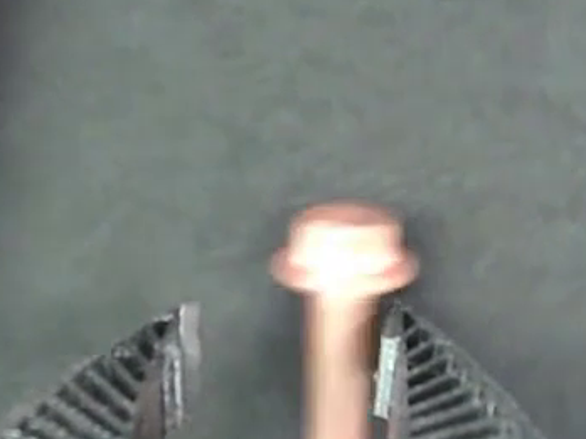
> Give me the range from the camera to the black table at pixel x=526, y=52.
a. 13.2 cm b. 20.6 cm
a.
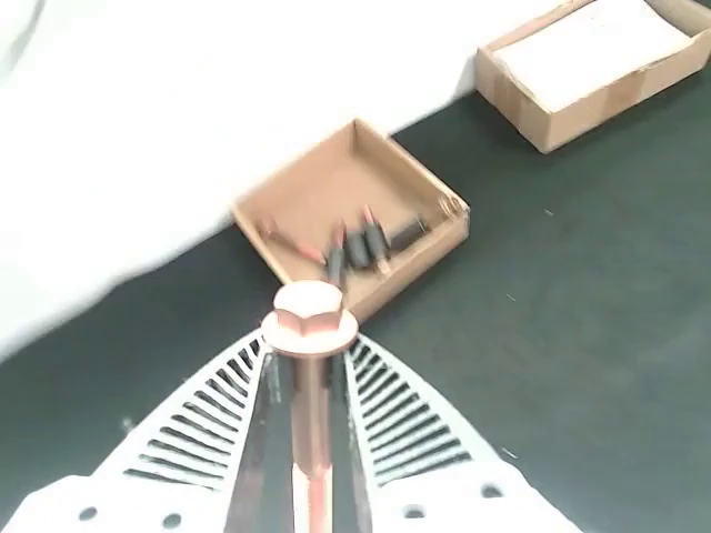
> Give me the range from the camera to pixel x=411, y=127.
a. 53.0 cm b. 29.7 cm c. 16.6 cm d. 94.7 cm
a.
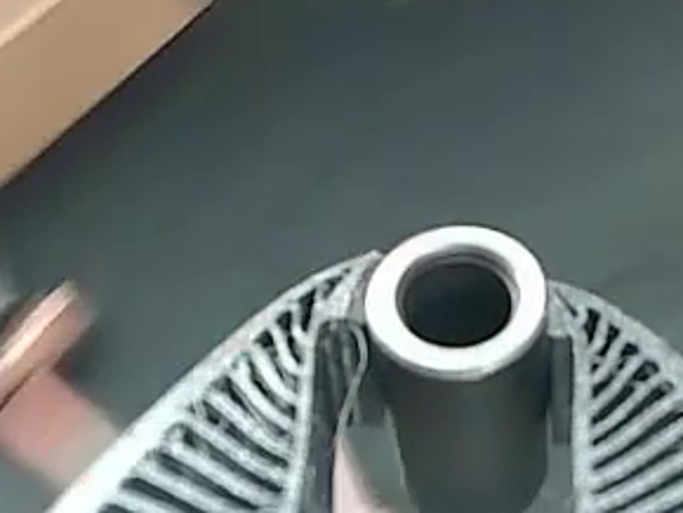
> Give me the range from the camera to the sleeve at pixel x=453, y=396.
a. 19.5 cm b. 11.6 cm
b.
